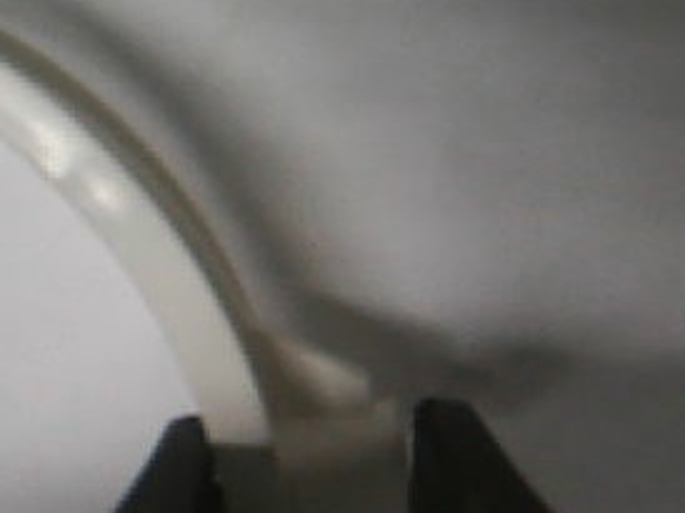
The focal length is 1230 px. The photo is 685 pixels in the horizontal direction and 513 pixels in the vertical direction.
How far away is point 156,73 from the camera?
13.3cm

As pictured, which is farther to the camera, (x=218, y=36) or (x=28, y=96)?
(x=218, y=36)

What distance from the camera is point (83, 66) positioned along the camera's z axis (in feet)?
0.437

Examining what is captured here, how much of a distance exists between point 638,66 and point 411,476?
4.9cm

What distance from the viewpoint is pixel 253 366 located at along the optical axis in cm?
10.9

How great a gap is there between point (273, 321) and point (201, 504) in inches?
1.70

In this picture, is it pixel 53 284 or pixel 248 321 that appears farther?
pixel 53 284

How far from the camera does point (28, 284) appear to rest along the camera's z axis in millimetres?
140

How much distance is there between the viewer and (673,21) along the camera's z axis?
0.422ft

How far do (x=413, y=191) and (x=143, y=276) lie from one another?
38mm

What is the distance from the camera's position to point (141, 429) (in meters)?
0.142

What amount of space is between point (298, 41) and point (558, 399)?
0.159ft

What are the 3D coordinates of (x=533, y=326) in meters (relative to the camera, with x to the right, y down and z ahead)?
(0.021, 0.008, 0.136)

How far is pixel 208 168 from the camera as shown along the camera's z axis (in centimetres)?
13.5

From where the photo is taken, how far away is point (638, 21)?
0.129 meters

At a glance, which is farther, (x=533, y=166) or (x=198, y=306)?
(x=533, y=166)

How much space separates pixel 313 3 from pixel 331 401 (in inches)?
1.68

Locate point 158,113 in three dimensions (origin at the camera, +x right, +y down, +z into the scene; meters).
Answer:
(-0.020, -0.016, 0.134)

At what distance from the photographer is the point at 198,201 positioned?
0.445ft

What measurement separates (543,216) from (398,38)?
0.081ft

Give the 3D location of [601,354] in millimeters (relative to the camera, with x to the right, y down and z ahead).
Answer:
(28, 11, 136)
